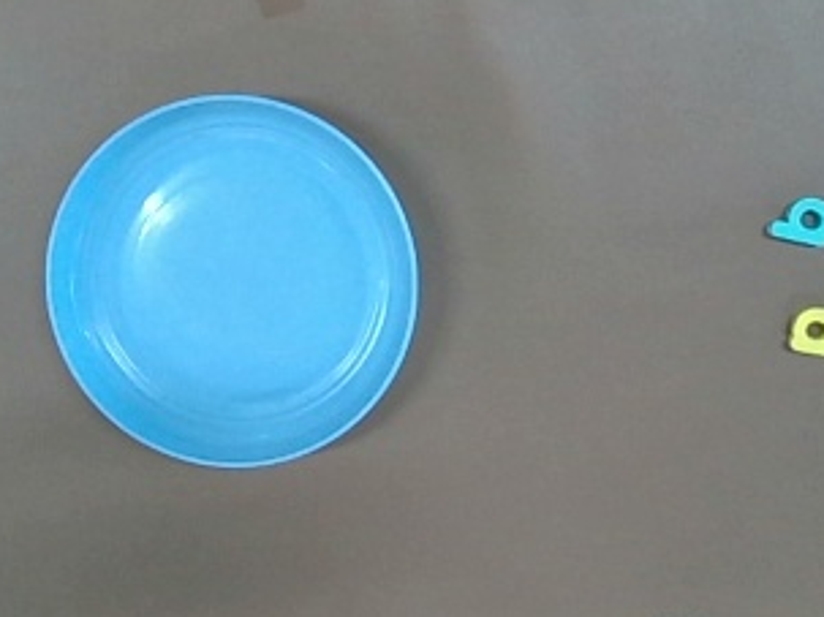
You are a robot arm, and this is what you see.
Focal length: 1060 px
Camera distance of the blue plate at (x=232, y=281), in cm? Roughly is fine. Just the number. 57
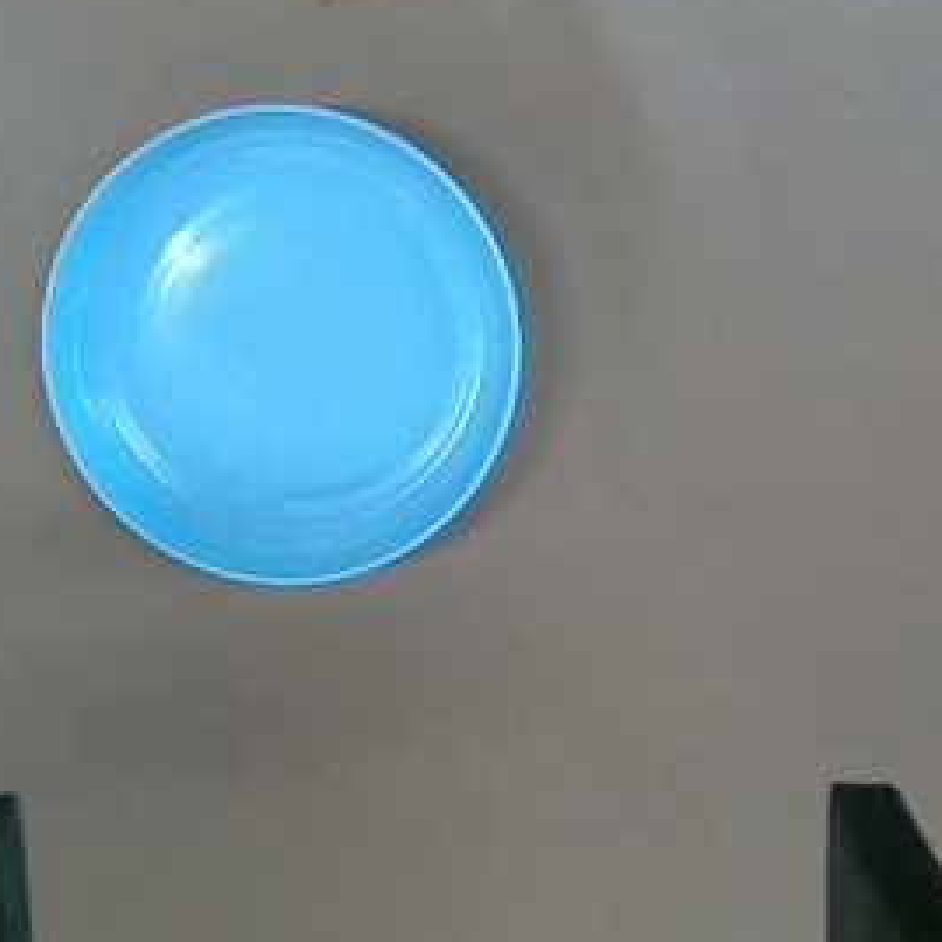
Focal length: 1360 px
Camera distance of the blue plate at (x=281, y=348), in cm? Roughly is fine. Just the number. 57
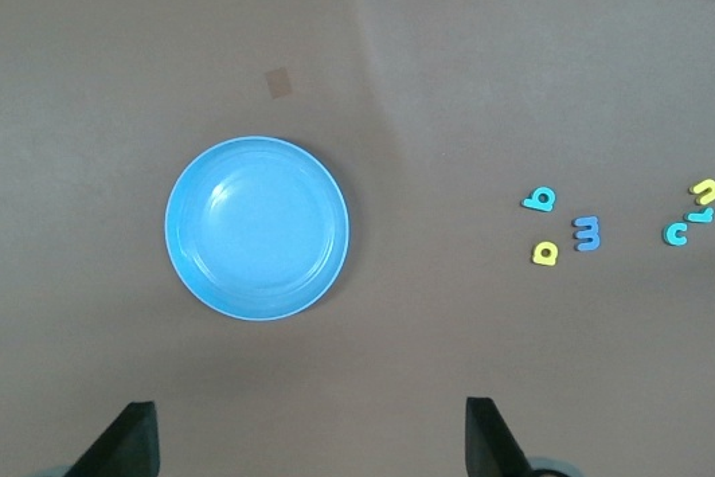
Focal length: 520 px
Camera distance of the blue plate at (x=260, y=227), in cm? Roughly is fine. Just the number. 57
